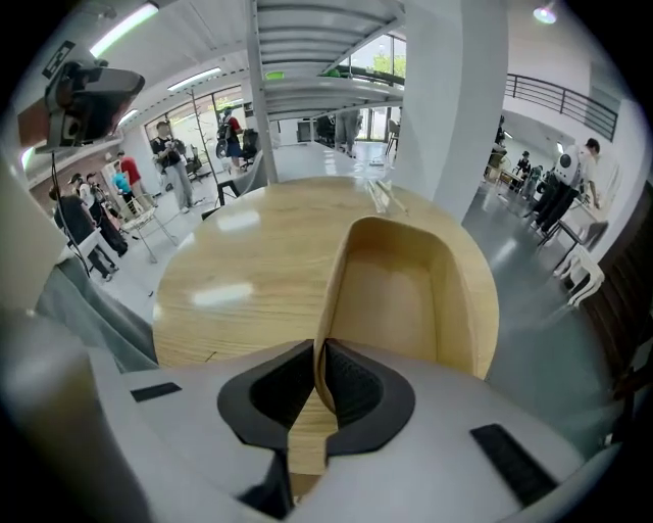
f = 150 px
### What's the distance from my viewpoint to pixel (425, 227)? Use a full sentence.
In camera coordinates, pixel (425, 227) has a depth of 0.282 m.

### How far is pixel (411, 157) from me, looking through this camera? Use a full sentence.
Pixel (411, 157) appears at a camera distance of 0.418 m.

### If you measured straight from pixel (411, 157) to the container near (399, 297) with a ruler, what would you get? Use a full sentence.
Pixel (411, 157) and the container near (399, 297) sit about 0.512 m from each other.

